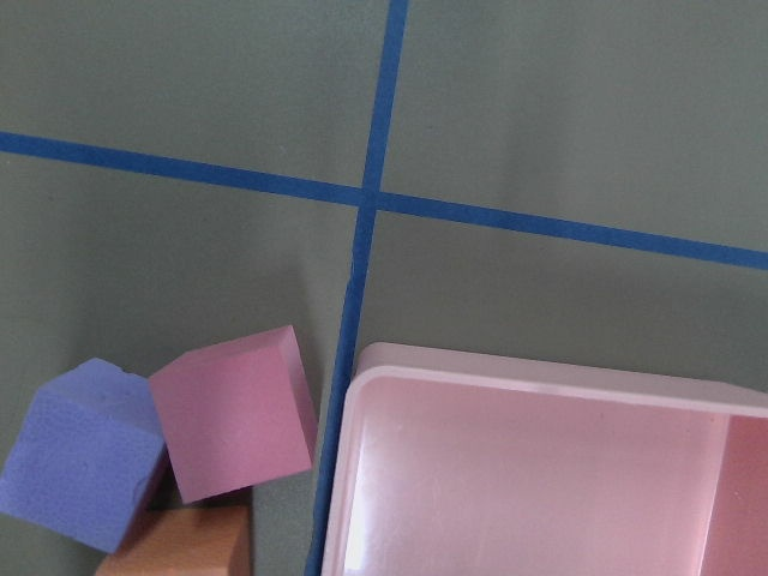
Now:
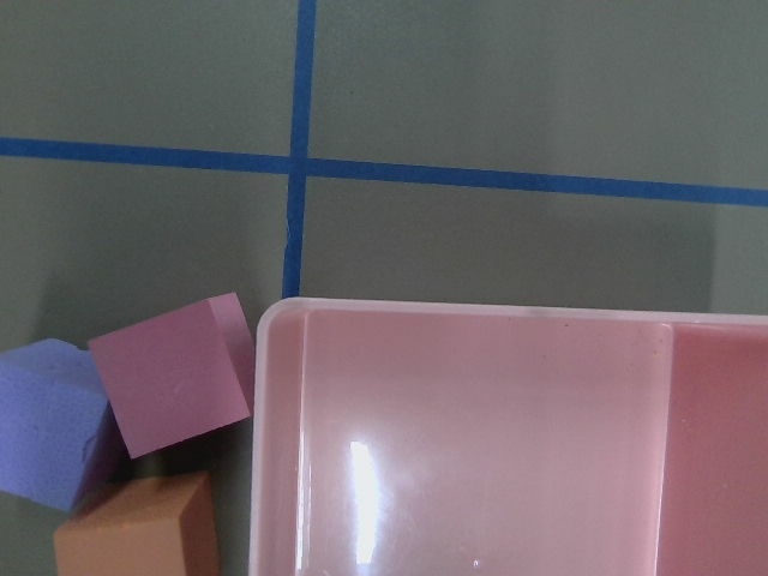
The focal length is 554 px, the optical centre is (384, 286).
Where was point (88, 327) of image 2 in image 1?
[134, 348]
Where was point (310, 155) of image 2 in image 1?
[382, 188]
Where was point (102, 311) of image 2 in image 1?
[150, 333]
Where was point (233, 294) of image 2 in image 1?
[290, 327]
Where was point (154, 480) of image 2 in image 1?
[191, 512]
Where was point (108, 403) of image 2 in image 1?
[164, 445]
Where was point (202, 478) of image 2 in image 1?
[242, 515]
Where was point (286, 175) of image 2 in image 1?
[355, 208]
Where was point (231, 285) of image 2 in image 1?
[288, 315]
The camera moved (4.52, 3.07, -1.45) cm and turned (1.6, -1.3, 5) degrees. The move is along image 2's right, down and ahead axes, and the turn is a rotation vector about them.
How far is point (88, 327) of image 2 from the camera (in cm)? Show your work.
In image 1: (134, 348)
Lens distortion: small
Corrected for the turn = (134, 348) rotated by (-1.6, 1.3, -5) degrees = (155, 384)
Disparity in x = 155 - 88 = 67 px
Pixels from centre = 155 - 384 = -229 px
Depth = (focal length * move right - pixels from centre * move ahead) / disparity = (554 * 4.52 - (-229) * (-1.45)) / 67 = (2504.08 - 332.05) / 67 = 2172.03 / 67 = 32.4 cm
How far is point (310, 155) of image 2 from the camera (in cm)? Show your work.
In image 1: (382, 188)
Lens distortion: small
Corrected for the turn = (382, 188) rotated by (-1.6, 1.3, -5) degrees = (387, 204)
Disparity in x = 387 - 310 = 77 px
Pixels from centre = 387 - 384 = 3 px
Depth = (focal length * move right - pixels from centre * move ahead) / disparity = (554 * 4.52 - 3 * (-1.45)) / 77 = (2504.08 - (-4.35)) / 77 = 2508.43 / 77 = 32.6 cm
